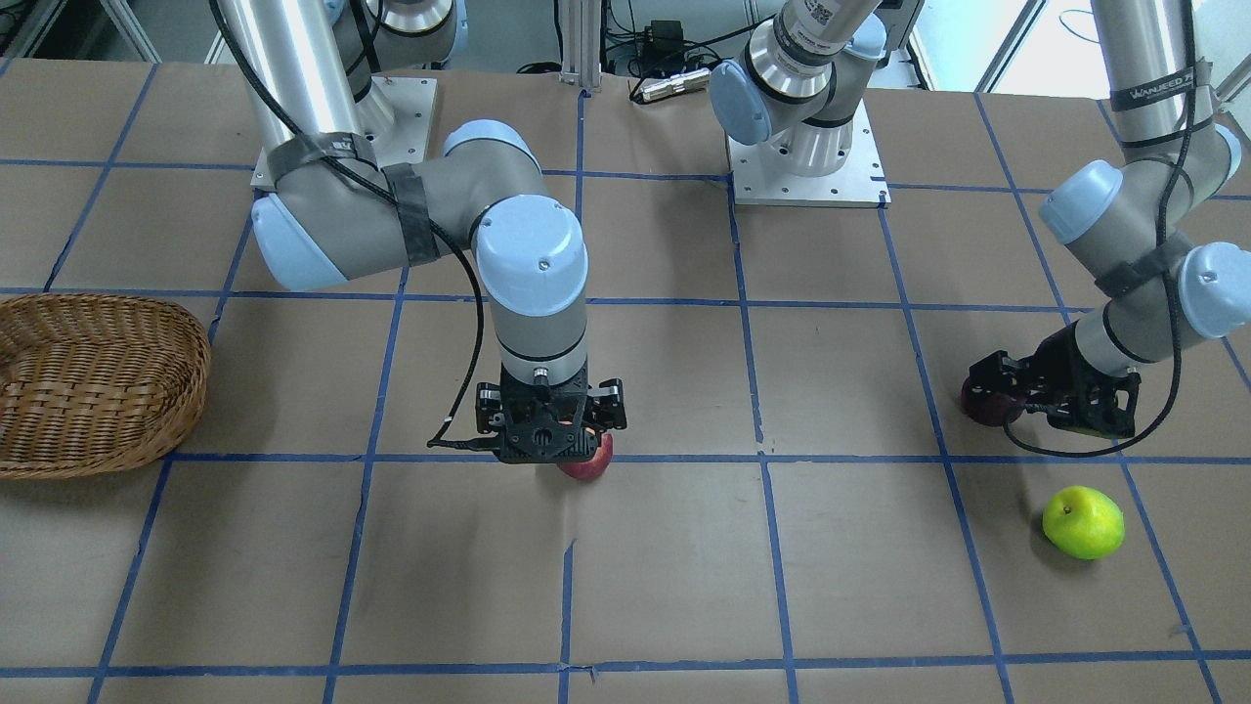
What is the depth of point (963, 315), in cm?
98.9
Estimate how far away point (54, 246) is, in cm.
97.5
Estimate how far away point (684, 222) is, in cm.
104.9
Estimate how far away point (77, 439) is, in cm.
81.6
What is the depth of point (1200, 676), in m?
0.763
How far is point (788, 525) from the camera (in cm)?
82.5
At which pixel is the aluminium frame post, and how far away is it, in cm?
(579, 21), 109.0 cm
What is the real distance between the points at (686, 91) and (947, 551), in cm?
83.9
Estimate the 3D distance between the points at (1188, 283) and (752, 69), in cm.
52.5
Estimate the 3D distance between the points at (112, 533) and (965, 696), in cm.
97.1
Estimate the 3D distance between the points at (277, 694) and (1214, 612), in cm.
105.5
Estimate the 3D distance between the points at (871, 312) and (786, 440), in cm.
25.2
